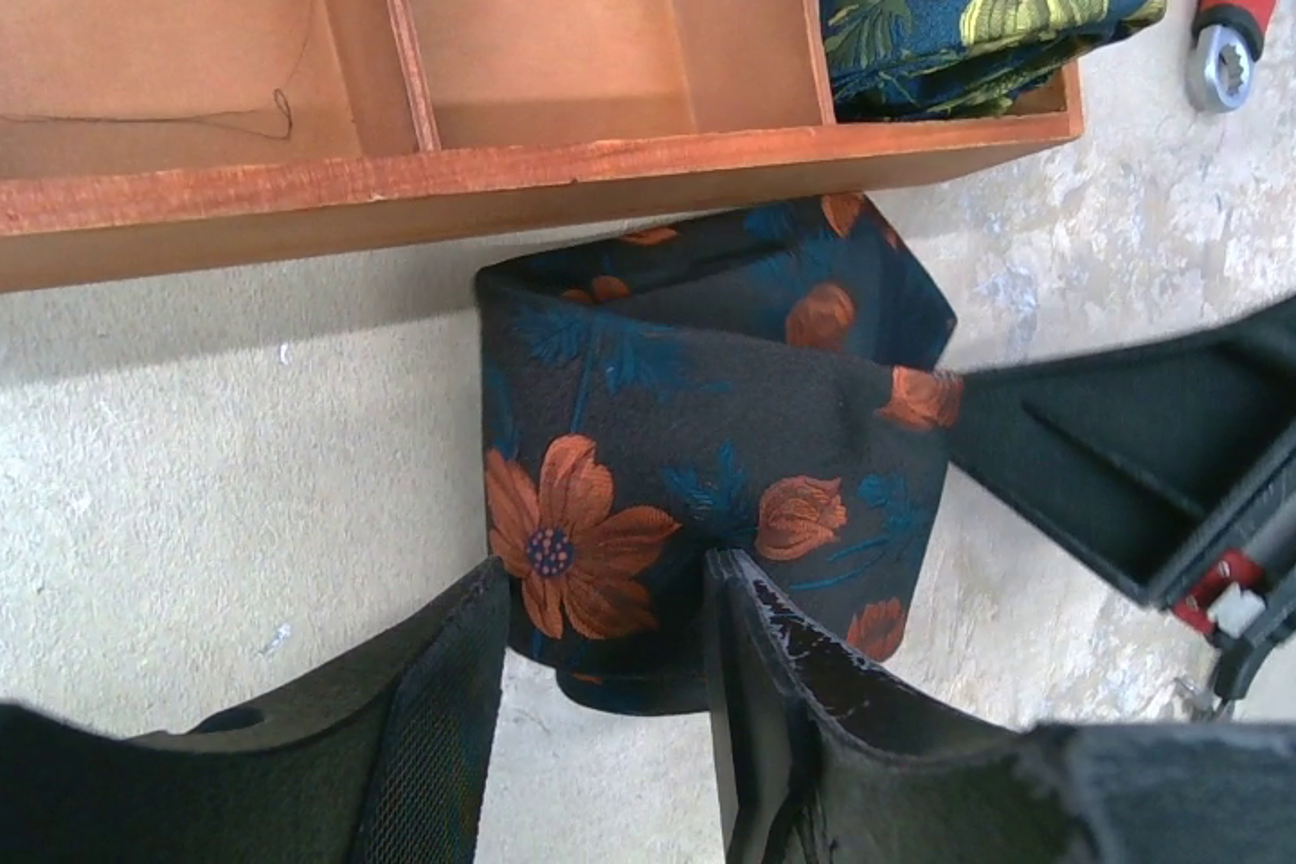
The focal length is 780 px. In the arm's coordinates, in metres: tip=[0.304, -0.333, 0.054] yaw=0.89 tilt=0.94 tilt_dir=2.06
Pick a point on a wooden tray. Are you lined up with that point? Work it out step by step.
Wooden tray: pixel (384, 121)
Spot straight below the gripper: (617, 570)
Error right in the picture ≈ -0.043 m
Error up in the picture ≈ 0.081 m
Picture right, in the arm's axes = (cos(yaw), sin(yaw)) = (cos(0.89), sin(0.89)) = (0.629, 0.777)
Picture up, in the arm's axes = (-sin(yaw), cos(yaw)) = (-0.777, 0.629)
Move = error right × picture right + error up × picture up = -0.043 × (0.629, 0.777) + 0.081 × (-0.777, 0.629) = (-0.090, 0.018) m
Target = tip + move = (0.304, -0.333) + (-0.090, 0.018) = (0.214, -0.315) m
Distance to move = √((-0.090)² + 0.018²) = 0.092 m
Lined up (within 0.02 m)? 0.092 ≥ 0.02, so no
